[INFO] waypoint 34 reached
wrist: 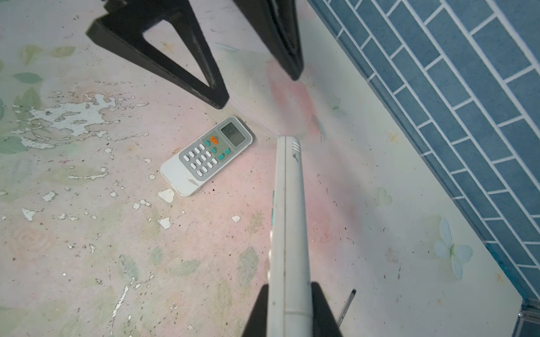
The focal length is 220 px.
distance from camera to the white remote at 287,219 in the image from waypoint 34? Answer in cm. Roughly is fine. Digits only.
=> 9
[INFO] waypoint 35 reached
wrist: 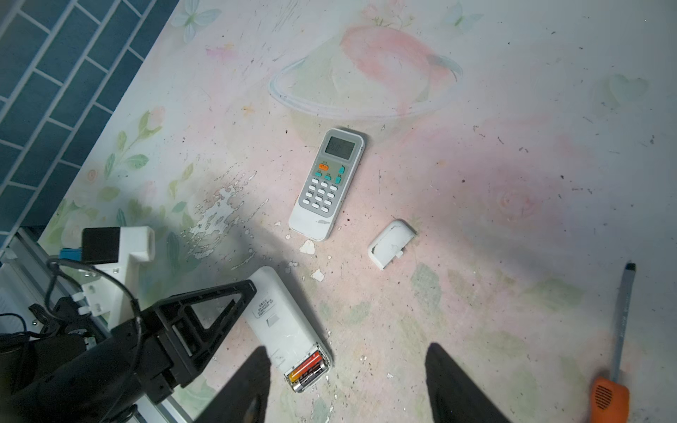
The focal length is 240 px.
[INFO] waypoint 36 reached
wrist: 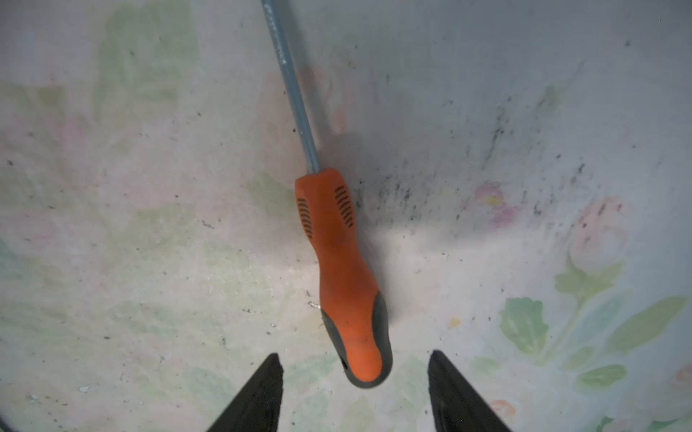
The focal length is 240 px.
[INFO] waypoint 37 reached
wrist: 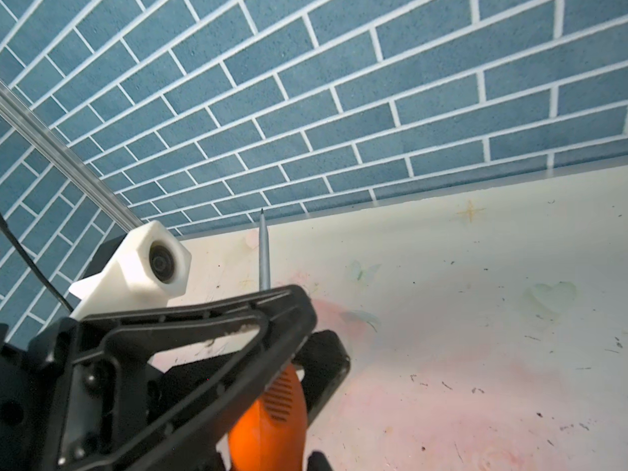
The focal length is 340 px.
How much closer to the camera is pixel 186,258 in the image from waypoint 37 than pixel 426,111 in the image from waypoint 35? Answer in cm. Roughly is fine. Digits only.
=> 12
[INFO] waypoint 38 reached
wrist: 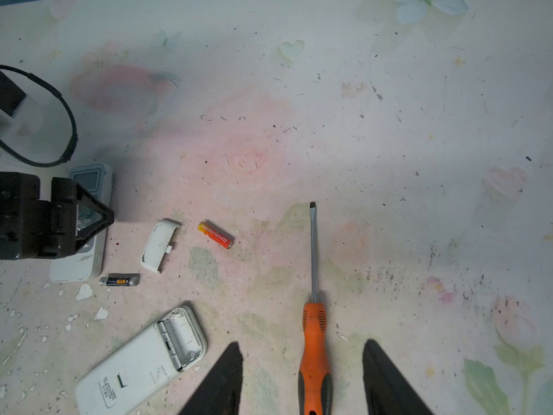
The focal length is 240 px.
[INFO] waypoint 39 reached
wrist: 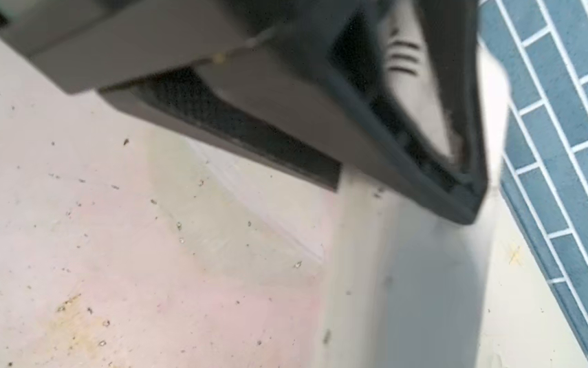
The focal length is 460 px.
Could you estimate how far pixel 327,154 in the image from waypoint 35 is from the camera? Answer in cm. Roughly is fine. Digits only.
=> 31
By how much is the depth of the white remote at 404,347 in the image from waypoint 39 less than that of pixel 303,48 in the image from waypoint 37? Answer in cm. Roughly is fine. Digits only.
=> 33
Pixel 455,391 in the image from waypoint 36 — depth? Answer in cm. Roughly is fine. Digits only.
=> 7
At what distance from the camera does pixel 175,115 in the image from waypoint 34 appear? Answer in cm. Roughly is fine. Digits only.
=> 35
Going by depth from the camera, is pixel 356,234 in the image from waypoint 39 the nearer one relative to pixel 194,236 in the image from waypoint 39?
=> Yes
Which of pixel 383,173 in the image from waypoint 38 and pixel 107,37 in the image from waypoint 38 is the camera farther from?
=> pixel 107,37 in the image from waypoint 38
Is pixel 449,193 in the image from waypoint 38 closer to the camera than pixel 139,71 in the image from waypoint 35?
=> Yes
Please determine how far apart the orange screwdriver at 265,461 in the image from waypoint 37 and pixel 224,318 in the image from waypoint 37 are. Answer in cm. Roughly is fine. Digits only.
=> 4
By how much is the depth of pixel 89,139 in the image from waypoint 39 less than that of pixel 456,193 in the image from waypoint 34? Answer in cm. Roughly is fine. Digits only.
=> 14
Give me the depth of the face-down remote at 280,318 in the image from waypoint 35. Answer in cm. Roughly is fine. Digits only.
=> 28
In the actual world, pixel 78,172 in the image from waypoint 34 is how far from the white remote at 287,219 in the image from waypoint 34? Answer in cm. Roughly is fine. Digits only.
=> 33
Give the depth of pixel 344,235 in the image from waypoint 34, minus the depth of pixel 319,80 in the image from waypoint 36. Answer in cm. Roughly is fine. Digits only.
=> 27
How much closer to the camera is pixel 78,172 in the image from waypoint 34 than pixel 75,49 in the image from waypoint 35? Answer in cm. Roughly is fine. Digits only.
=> 13
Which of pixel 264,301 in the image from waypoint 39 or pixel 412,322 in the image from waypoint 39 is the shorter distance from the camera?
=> pixel 412,322 in the image from waypoint 39
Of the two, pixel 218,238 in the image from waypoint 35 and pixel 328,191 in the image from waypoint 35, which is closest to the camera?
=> pixel 328,191 in the image from waypoint 35
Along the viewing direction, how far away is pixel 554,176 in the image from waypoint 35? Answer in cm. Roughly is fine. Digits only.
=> 25
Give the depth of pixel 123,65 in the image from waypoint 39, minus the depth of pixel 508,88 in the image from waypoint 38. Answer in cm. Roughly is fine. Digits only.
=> -17
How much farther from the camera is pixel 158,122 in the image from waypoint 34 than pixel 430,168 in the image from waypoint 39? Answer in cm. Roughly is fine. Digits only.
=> 25
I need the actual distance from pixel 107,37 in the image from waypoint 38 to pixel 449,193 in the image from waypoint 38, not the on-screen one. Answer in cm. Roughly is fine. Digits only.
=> 54
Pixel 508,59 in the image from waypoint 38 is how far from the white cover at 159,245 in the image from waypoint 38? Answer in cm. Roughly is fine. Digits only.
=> 46
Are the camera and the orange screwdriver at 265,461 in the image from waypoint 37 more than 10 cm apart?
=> No
